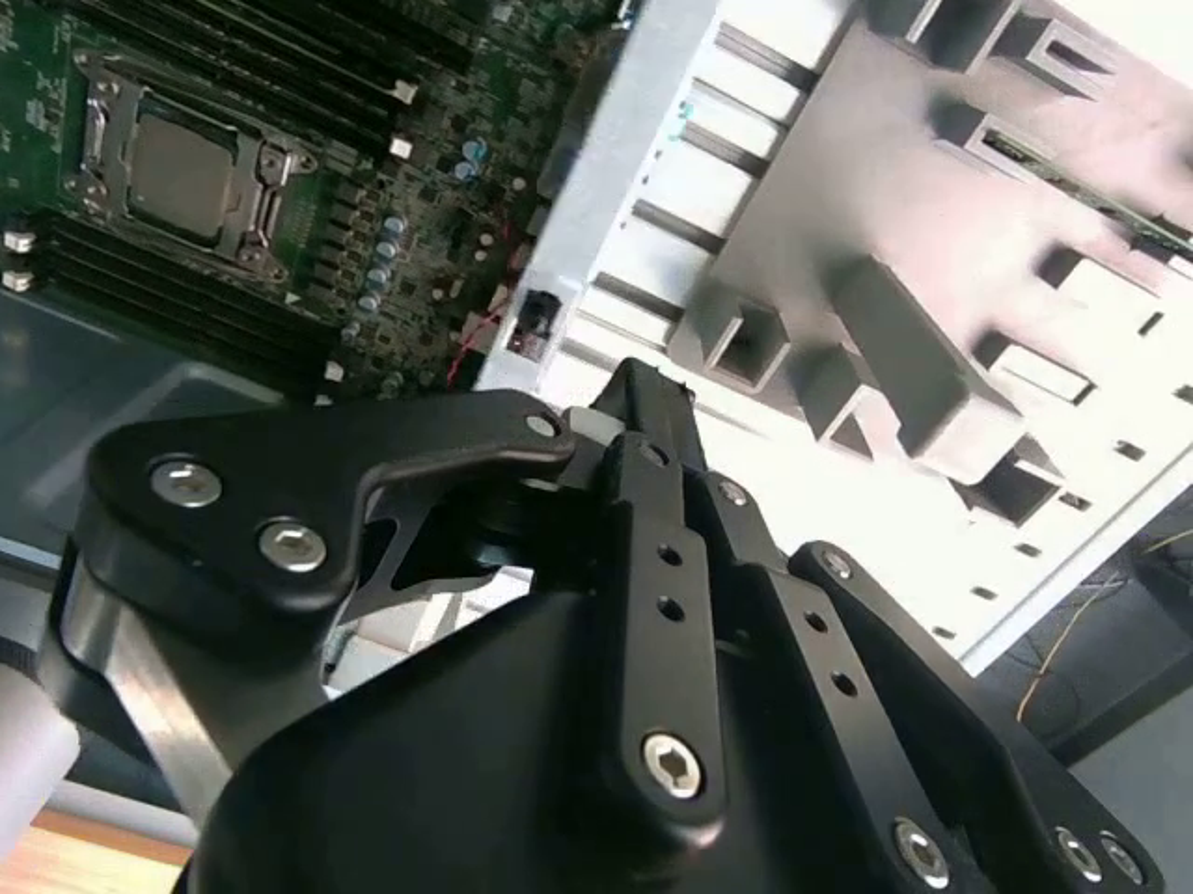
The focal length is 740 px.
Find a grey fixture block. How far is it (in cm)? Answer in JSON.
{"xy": [959, 427], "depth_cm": 23.4}
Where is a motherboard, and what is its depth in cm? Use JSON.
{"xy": [274, 187], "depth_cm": 32.4}
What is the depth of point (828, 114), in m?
0.315
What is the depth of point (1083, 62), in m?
0.282
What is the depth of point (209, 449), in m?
0.080
